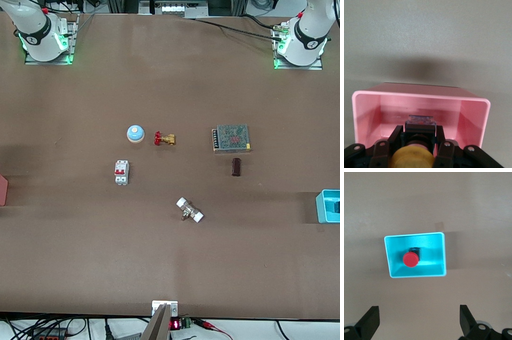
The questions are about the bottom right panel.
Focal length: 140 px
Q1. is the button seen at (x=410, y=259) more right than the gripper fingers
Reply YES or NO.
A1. NO

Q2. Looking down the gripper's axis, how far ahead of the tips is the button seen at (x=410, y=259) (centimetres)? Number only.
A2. 16.9

